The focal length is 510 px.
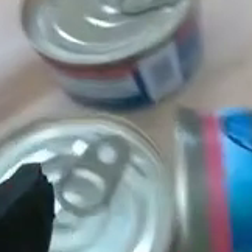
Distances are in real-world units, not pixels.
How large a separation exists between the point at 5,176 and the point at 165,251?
7.0 cm

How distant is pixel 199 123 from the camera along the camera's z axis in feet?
0.492

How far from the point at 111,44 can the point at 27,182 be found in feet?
0.445

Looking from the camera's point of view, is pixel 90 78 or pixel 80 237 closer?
pixel 80 237

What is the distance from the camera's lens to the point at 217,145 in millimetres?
142

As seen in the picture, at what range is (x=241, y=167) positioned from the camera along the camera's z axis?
136 mm

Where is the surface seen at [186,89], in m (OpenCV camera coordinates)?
(0.031, -0.019, 0.253)

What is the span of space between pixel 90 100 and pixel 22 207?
6.41 inches

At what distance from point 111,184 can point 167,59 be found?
0.244ft

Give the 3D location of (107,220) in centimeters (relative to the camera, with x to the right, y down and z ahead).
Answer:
(-0.6, 3.3, 18.2)

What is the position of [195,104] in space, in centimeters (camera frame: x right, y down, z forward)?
(3.5, -1.0, 24.6)

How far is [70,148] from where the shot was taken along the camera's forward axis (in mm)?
200

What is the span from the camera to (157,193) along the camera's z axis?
0.594ft

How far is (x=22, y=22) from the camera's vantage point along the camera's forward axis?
0.245m

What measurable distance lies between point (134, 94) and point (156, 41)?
0.033 metres

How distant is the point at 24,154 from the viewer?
0.202 meters

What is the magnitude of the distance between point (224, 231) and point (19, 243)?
6.2 centimetres

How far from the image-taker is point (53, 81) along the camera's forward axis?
0.900 ft

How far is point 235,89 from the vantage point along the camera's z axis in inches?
9.65
